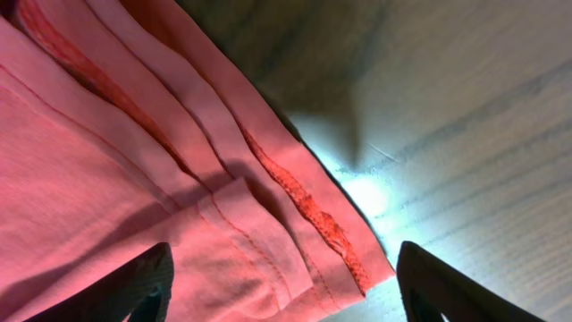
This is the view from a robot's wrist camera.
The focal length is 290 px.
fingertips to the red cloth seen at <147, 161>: 6.3 centimetres.
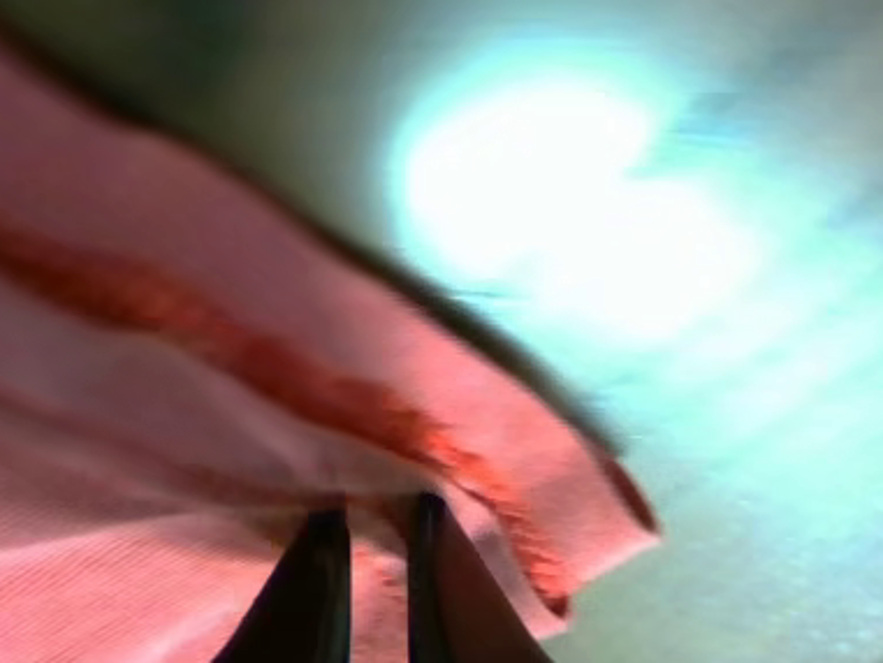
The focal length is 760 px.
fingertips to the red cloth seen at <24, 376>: 4.7 centimetres.
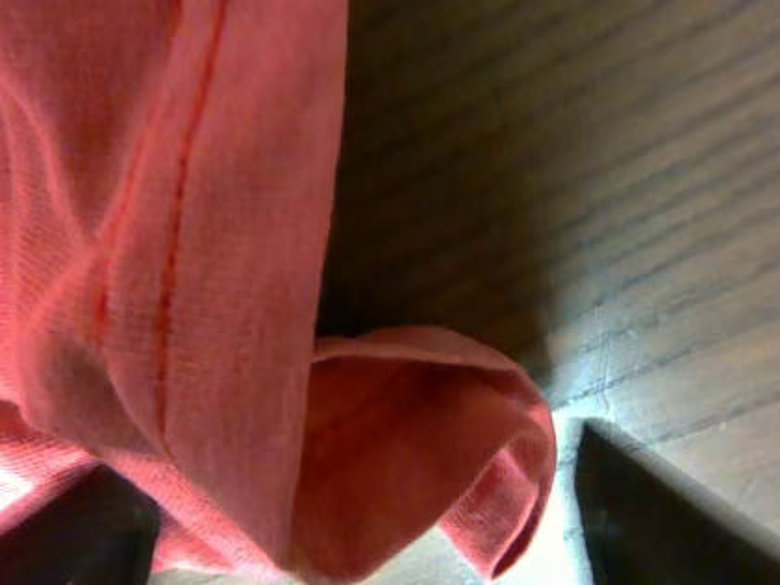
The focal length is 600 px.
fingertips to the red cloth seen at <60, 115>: 6.6 centimetres.
